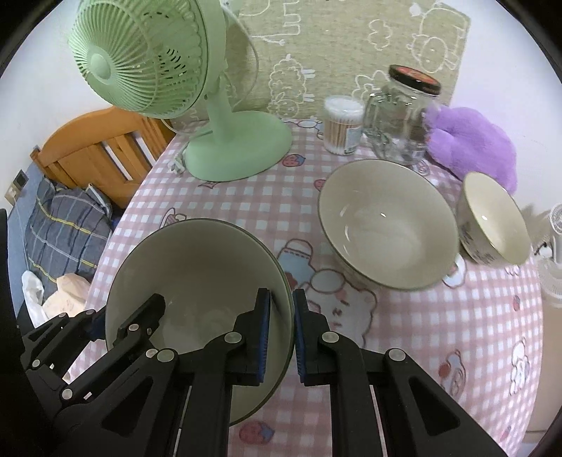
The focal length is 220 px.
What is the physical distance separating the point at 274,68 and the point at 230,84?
3.42 inches

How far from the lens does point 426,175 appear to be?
0.263 metres

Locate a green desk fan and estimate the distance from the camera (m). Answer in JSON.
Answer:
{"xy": [239, 148], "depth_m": 0.283}

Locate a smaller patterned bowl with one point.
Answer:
(495,218)

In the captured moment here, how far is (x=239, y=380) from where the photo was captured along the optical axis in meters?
0.064

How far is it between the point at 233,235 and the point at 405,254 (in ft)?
0.544

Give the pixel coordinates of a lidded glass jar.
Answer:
[400, 120]

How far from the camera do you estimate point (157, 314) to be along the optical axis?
0.425ft

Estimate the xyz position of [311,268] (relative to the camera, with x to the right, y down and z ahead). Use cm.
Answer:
(3.2, 2.7, 21.2)

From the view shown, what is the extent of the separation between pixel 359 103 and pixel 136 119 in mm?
440

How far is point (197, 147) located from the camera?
298 millimetres

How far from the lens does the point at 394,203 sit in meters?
0.189

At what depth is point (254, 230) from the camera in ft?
0.782

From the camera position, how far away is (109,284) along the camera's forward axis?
21.7 cm

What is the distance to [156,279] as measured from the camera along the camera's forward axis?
134mm

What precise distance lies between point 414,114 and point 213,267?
282mm

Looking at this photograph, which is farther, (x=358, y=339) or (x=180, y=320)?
(x=358, y=339)

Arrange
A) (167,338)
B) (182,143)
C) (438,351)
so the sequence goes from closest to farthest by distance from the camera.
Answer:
1. (167,338)
2. (438,351)
3. (182,143)

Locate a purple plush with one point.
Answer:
(474,144)

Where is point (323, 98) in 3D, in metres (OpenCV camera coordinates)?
(0.077, -0.245, 0.308)

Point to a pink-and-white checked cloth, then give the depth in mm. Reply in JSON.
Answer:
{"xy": [439, 316], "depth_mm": 170}

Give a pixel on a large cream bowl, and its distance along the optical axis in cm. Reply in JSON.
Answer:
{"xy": [386, 225], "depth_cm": 20.0}

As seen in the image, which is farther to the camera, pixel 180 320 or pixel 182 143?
pixel 182 143
